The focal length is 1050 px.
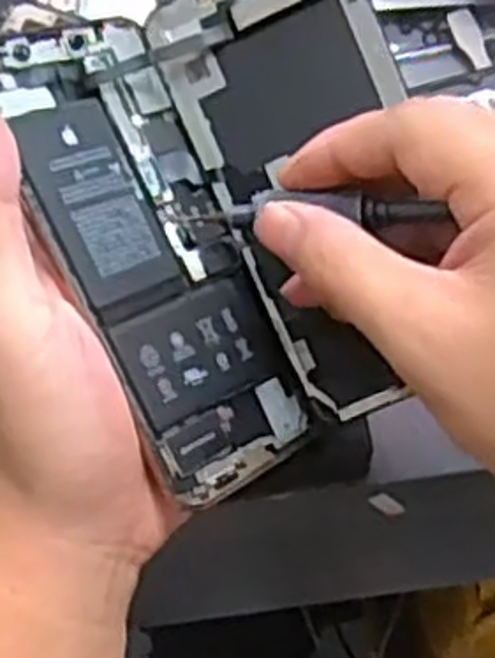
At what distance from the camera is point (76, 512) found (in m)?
0.312

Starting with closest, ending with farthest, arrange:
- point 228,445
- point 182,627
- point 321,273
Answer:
point 321,273, point 228,445, point 182,627

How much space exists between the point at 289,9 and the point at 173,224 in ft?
0.264

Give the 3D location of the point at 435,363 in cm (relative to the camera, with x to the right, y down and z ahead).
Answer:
(5.1, 0.9, 28.1)

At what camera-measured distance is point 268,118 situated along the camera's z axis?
37.0 cm

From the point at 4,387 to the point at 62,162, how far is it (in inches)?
3.09

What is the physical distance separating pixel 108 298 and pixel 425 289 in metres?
0.105

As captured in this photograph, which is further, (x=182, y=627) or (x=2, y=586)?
(x=182, y=627)

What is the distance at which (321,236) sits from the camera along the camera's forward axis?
315mm

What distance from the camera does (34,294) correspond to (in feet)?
1.014

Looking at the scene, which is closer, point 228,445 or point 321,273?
point 321,273

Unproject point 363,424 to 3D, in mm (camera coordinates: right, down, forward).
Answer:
(42, 35, 378)

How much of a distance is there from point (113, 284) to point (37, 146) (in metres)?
0.047

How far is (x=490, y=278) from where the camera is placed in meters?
0.274

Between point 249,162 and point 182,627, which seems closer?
point 249,162

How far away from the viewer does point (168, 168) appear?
0.364 meters

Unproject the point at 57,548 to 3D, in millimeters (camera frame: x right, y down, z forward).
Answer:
(-57, 66, 313)

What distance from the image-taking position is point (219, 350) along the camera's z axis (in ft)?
1.170

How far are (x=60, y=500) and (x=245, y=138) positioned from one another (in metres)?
0.142

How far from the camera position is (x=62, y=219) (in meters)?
0.334

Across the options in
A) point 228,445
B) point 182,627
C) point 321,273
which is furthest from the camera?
point 182,627

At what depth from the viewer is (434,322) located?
11.06 inches

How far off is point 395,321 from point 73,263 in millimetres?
104
